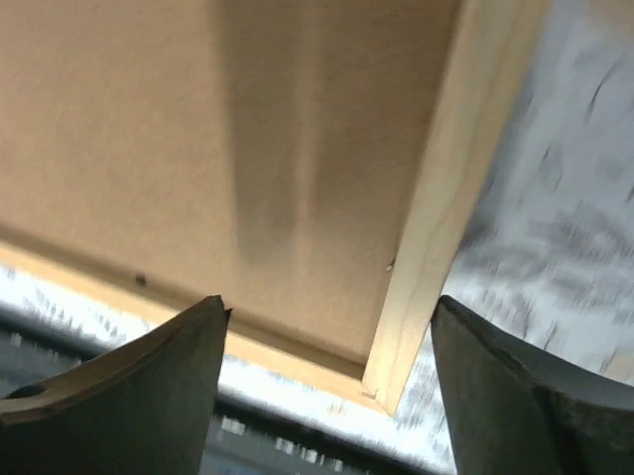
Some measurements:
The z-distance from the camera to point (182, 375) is 10.5 cm.
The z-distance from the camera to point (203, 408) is 12.1 cm.
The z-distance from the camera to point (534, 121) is 12.1 cm.
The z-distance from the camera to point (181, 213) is 18.2 cm.
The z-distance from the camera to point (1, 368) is 35.6 cm.
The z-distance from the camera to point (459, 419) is 11.3 cm.
